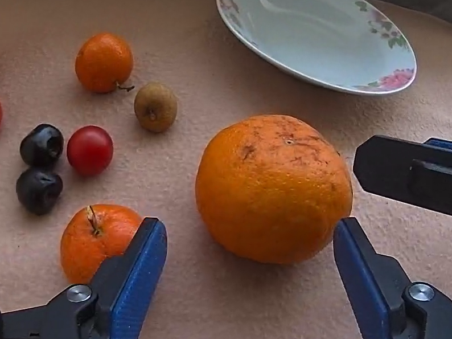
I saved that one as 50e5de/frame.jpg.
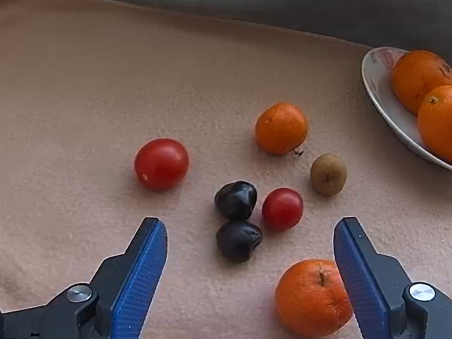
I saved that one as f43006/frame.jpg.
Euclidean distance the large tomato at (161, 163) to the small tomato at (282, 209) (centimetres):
7.4
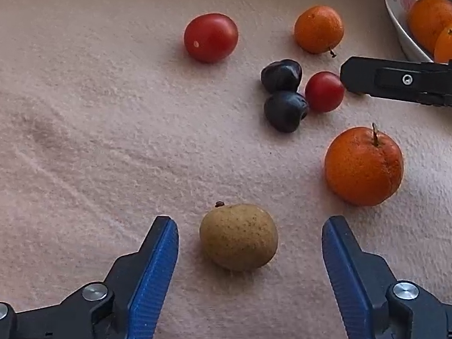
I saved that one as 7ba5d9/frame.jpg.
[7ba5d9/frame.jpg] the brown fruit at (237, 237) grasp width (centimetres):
3.0
